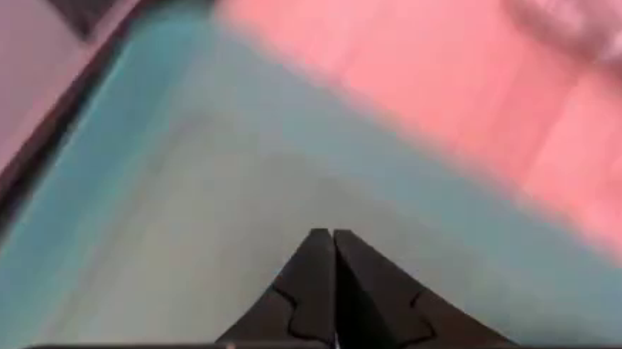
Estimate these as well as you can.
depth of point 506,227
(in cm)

Maybe 20.4 centimetres.

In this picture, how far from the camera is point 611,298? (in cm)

Estimated at 21.1 centimetres.

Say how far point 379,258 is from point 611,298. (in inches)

Roughly 6.9 inches.

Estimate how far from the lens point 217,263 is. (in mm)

Roughly 180 millimetres.

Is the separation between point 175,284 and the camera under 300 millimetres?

Yes

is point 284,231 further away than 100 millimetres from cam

Yes

